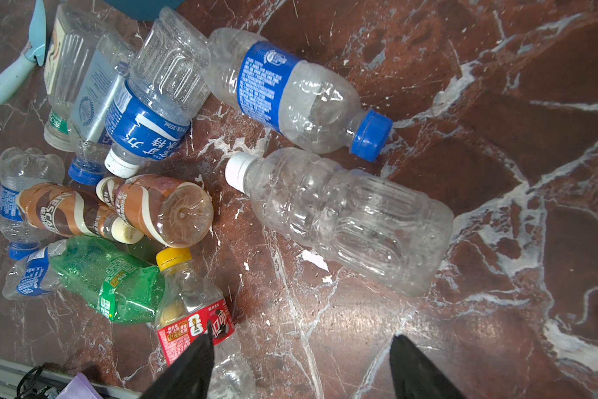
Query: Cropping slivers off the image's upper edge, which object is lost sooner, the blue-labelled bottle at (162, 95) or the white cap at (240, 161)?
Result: The blue-labelled bottle.
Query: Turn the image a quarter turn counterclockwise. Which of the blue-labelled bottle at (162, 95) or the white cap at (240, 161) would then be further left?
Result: The blue-labelled bottle.
